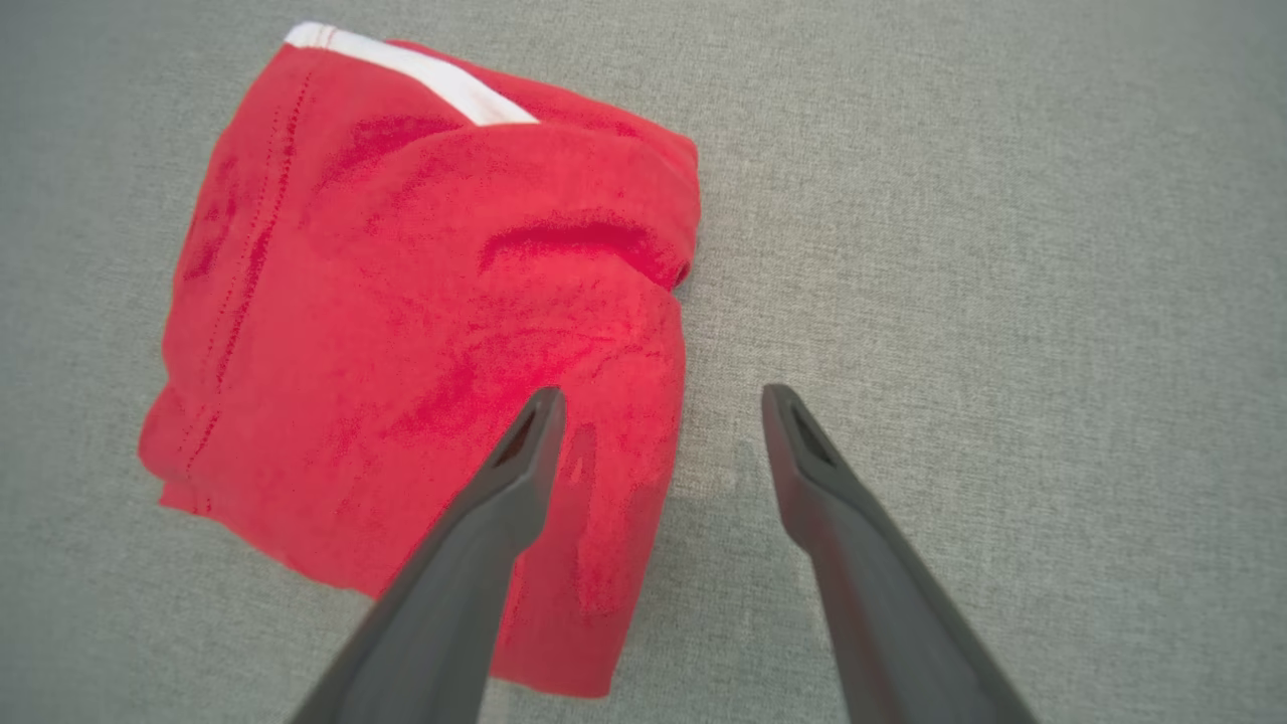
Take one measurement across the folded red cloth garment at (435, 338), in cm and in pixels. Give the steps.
True size ≈ 15.7 cm
Edges: (358, 591), (515, 77)
Size in the image = √((515 − 358)² + (591 − 77)²) = 537 px
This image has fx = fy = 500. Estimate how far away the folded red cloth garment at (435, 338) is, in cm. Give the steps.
Distance = focal length × true size / size in the image = 500 × 15.7 / 537 = 14.6 cm
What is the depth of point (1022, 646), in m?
0.16
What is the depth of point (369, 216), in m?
0.14
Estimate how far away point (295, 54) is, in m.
0.15
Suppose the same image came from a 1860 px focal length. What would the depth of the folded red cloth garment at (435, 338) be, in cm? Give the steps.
Distance = focal length × true size / size in the image = 1860 × 15.7 / 537 = 54.4 cm
